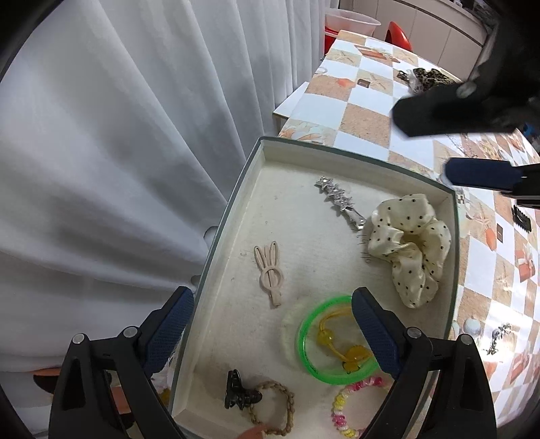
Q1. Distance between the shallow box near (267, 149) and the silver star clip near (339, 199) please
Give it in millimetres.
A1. About 87 millimetres, straight-line.

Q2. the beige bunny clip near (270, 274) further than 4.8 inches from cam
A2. Yep

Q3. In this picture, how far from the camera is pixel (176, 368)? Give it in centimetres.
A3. Its depth is about 12.9 centimetres.

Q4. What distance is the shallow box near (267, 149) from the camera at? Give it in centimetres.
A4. It's roughly 19.7 centimetres from the lens.

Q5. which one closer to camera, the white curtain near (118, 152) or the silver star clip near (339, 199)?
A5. That would be the silver star clip.

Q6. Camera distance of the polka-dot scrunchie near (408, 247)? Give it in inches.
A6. Its depth is about 5.7 inches.

